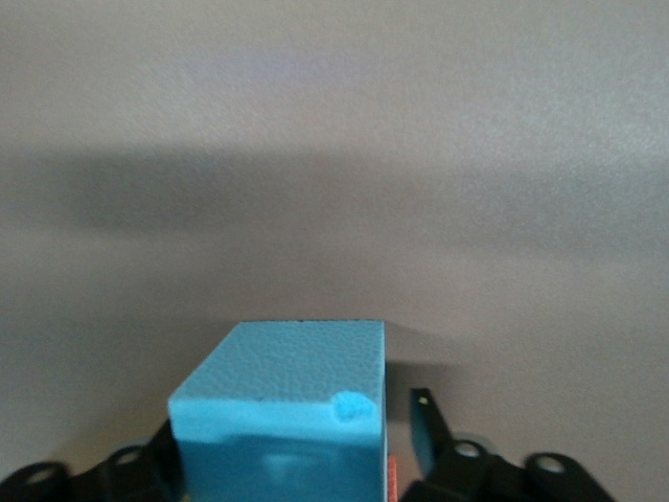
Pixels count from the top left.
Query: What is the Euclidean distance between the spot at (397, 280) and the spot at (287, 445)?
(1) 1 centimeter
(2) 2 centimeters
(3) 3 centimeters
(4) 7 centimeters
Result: (4) 7 centimeters
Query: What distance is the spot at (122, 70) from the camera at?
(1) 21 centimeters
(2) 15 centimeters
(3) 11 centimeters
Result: (2) 15 centimeters
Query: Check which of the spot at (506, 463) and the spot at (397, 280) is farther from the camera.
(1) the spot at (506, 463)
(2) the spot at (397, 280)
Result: (2) the spot at (397, 280)
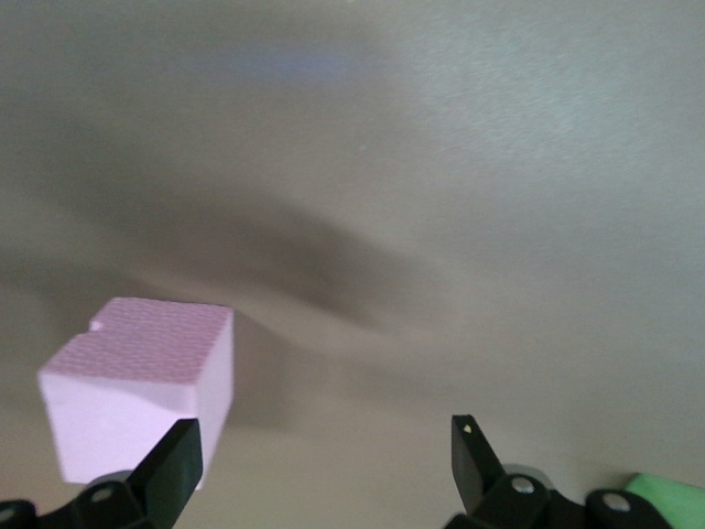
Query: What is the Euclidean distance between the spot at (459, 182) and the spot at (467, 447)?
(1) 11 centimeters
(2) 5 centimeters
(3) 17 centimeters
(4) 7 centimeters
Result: (1) 11 centimeters
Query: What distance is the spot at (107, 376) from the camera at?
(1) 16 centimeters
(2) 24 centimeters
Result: (1) 16 centimeters
